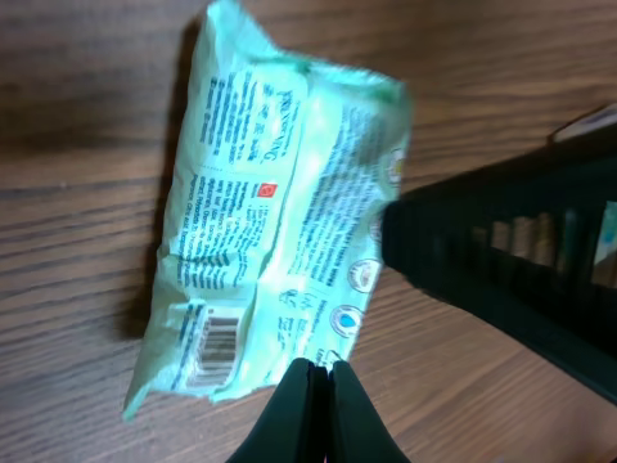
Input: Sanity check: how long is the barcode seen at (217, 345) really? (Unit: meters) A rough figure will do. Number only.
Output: 0.02
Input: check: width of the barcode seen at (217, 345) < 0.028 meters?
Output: yes
